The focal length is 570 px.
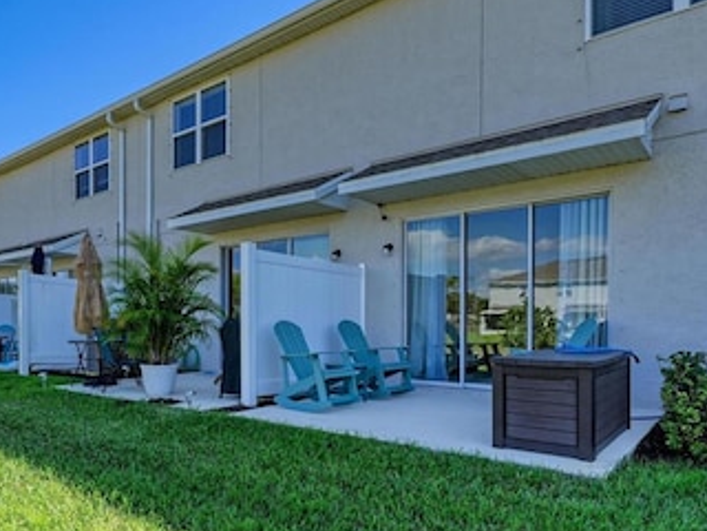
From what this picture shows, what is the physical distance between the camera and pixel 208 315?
11568mm

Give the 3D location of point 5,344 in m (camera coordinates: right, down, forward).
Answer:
(-9.52, 2.16, 14.46)

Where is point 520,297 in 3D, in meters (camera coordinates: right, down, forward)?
(2.29, 0.50, 8.19)

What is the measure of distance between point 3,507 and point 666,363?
7.01m

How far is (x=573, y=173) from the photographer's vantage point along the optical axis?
786 centimetres

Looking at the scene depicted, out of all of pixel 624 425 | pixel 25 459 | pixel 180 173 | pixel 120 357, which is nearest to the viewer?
pixel 25 459

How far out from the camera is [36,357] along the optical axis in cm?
1154

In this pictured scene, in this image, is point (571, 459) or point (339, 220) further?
point (339, 220)

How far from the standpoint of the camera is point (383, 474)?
4.38 m

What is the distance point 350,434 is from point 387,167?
4.59m

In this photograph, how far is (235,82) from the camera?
12.1 metres

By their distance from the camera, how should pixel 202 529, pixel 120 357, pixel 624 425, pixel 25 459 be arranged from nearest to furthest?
pixel 202 529, pixel 25 459, pixel 624 425, pixel 120 357

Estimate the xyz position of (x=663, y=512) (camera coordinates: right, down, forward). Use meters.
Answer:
(1.95, 1.59, 3.67)

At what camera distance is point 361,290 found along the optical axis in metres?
9.58

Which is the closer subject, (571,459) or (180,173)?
(571,459)

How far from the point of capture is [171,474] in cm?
434

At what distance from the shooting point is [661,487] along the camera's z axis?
4.15 m

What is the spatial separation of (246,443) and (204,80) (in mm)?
9497

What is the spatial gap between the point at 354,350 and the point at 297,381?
1047mm

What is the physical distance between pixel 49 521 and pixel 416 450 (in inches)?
121

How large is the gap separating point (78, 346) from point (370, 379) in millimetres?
6840

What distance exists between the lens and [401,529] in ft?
10.8

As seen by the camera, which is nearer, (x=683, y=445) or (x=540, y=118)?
(x=683, y=445)
